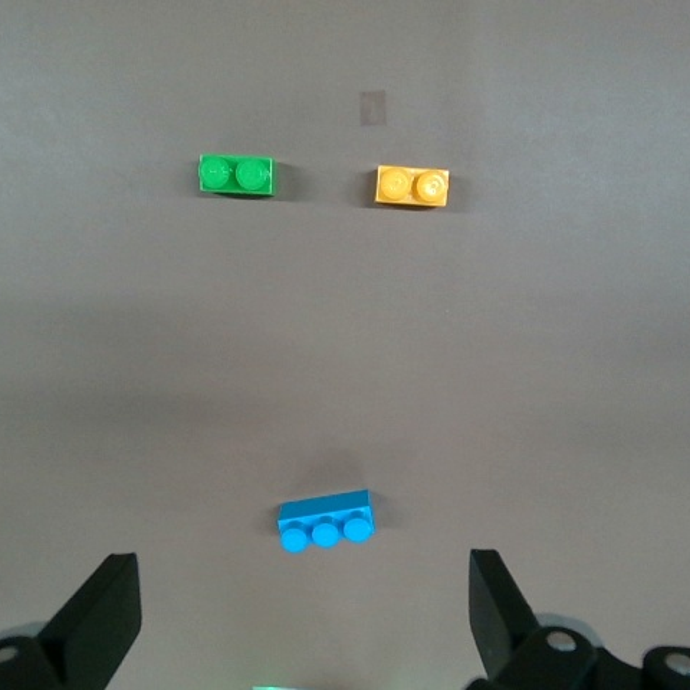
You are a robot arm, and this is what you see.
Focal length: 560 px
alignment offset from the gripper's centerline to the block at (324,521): Left by 0.9 cm and down by 14.1 cm.
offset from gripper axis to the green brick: Left by 8.9 cm and up by 18.5 cm.
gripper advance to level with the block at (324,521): 38.1 cm.
